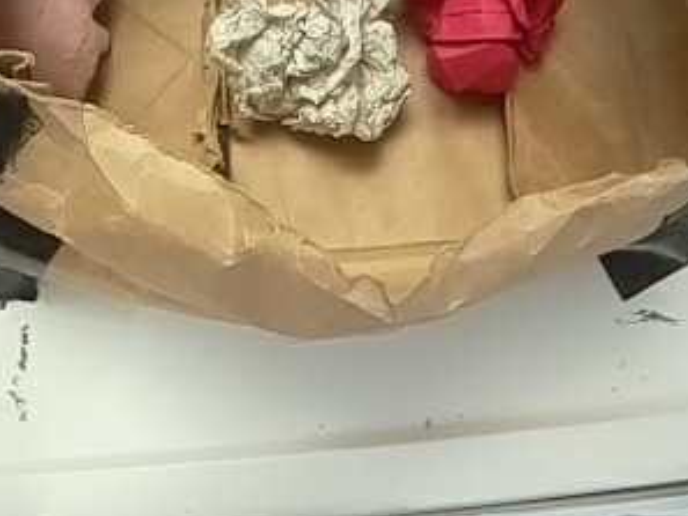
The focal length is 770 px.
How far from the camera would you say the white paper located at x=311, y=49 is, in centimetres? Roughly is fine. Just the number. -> 25
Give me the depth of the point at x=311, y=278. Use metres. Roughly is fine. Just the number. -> 0.16
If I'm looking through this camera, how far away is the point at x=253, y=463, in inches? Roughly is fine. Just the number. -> 11
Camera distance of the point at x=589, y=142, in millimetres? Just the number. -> 296
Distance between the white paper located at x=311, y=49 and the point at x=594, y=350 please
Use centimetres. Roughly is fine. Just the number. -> 15
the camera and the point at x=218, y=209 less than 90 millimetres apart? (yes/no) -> no
